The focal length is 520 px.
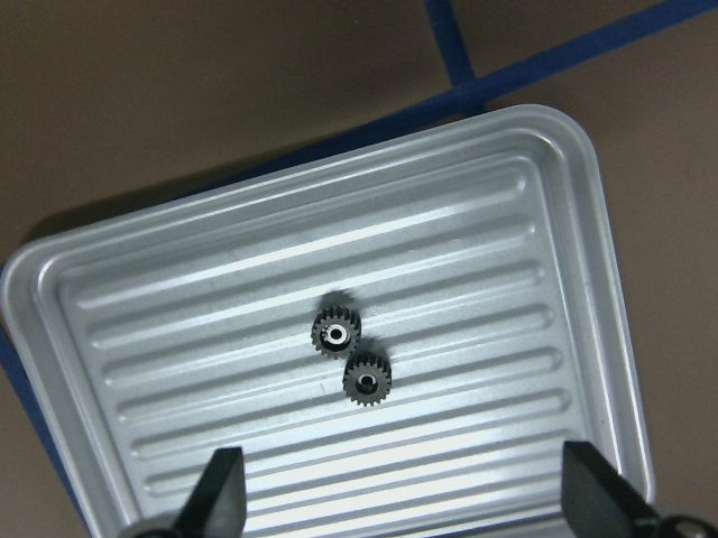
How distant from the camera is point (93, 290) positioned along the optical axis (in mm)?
233

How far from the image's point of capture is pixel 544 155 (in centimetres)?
21.0

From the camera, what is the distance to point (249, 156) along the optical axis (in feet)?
0.724

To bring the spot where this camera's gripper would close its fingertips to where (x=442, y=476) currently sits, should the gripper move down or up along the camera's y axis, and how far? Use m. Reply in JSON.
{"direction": "down", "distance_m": 0.039}

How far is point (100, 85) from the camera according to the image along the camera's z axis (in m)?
0.218

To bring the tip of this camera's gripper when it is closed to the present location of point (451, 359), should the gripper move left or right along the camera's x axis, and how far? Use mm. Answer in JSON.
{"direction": "right", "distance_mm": 27}

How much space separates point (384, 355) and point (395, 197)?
70 mm

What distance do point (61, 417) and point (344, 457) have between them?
0.134 meters

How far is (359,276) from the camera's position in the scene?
0.226 meters

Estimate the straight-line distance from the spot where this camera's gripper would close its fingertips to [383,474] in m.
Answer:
0.092

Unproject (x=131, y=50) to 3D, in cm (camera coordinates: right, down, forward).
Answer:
(-9.7, -8.9, 21.5)

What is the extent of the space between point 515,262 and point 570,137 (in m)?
0.055

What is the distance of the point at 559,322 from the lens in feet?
0.737

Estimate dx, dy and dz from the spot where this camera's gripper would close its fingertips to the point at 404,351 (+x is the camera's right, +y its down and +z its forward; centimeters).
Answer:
(0.6, -2.2, 7.1)

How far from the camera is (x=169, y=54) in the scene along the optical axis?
8.44 inches

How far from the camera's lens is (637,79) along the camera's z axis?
20.6cm

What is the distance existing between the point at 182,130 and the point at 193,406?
12.5cm

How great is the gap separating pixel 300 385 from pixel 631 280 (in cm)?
15.2

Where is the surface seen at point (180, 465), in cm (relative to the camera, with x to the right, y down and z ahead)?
(-8.9, 9.6, 24.8)

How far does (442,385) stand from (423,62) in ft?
0.454

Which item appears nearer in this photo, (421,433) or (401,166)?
(401,166)

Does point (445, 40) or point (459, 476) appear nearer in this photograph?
point (445, 40)

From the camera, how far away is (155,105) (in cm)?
21.9

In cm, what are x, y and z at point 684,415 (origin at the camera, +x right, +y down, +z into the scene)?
(14.4, 6.8, 23.3)

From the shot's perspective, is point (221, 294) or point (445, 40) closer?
point (445, 40)
